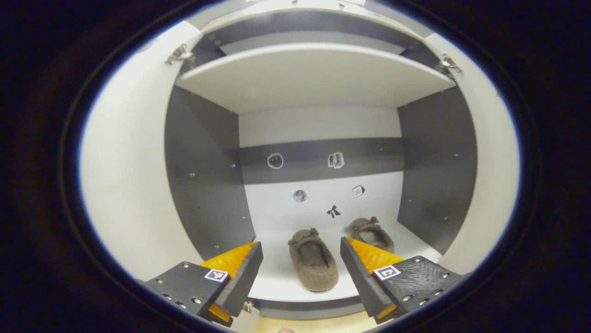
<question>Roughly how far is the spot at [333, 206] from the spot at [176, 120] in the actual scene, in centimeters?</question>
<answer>42.5 cm</answer>
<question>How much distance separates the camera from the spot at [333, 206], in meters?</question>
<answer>0.399 m</answer>
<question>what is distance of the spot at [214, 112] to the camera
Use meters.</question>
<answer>0.257 m</answer>
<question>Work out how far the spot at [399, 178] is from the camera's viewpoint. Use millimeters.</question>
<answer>383 mm</answer>
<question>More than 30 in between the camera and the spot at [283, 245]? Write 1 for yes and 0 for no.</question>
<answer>0</answer>
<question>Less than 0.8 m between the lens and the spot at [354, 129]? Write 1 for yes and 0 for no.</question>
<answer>1</answer>
